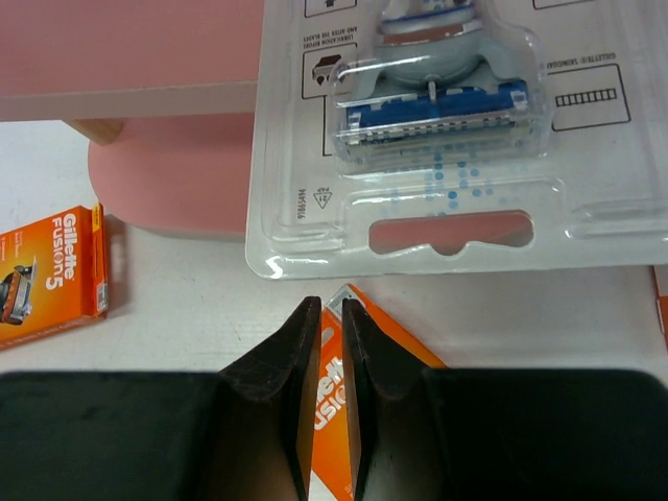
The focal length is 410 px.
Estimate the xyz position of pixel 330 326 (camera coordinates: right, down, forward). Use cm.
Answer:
(-0.1, 5.0, 26.8)

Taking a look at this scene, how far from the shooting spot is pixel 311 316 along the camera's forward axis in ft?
0.397

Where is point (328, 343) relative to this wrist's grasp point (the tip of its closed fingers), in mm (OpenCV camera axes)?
(0, 42, 115)

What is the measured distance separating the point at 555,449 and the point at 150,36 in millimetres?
159

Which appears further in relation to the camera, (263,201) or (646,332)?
(646,332)

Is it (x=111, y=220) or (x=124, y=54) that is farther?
(x=111, y=220)

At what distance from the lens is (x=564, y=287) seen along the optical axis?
259 millimetres

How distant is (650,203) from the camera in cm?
8.4

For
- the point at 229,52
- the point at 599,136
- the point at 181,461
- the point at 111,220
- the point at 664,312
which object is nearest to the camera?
the point at 181,461

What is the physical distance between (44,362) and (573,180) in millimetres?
404

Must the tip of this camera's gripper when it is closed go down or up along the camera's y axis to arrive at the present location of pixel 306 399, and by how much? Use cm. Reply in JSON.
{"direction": "down", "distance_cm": 1.8}

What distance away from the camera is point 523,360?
25.3cm

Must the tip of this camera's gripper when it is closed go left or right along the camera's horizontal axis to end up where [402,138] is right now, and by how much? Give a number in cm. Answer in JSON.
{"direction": "right", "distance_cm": 1.9}

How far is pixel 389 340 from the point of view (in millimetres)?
99

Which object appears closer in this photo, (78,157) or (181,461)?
(181,461)

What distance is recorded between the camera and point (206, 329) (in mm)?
313

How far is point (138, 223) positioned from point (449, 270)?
0.293 meters

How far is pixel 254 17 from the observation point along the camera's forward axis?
12.8cm

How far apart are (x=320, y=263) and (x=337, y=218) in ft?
0.038

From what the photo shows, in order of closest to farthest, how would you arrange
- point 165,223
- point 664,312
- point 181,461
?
point 181,461, point 664,312, point 165,223

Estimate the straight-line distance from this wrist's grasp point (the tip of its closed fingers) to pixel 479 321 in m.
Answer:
0.155

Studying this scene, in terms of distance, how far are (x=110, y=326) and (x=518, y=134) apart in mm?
343

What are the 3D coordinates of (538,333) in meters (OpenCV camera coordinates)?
(0.129, 0.053, 0.255)

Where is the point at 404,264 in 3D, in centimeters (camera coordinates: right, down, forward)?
(1.7, 0.4, 9.6)

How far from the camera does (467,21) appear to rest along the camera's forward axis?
9.7cm

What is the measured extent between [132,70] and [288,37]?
0.056 meters

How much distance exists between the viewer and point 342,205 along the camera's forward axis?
101 millimetres
